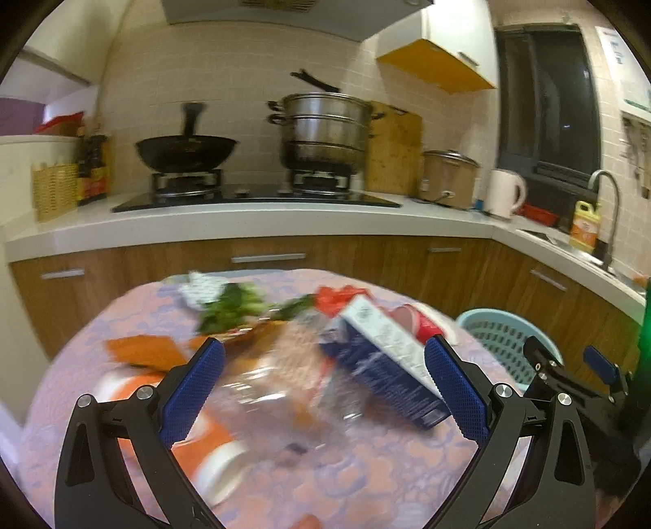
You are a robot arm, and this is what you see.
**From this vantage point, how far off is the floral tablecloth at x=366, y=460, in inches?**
The floral tablecloth at x=366, y=460 sits about 6 inches away.

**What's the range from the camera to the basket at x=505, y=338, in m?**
Looks like 0.48 meters.

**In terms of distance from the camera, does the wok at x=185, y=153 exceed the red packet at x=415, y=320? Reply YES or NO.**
YES

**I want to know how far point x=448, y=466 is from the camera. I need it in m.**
Approximately 0.14 meters.

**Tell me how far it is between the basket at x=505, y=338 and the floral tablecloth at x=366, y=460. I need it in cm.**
roughly 52 centimeters

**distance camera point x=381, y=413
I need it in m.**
0.20 meters, roughly.

